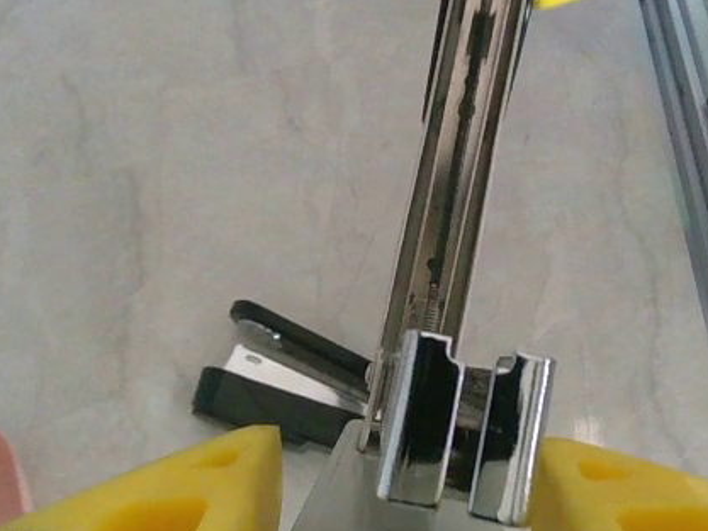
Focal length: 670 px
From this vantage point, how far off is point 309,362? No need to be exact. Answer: 0.37 m
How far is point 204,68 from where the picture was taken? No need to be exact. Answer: 0.50 m
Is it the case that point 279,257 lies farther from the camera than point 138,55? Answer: no
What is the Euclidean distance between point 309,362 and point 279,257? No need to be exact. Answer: 0.08 m
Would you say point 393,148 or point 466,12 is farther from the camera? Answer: point 393,148
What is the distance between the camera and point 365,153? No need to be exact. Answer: 0.47 m
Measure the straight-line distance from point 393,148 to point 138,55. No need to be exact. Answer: 0.20 m
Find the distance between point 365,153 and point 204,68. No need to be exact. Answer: 0.14 m
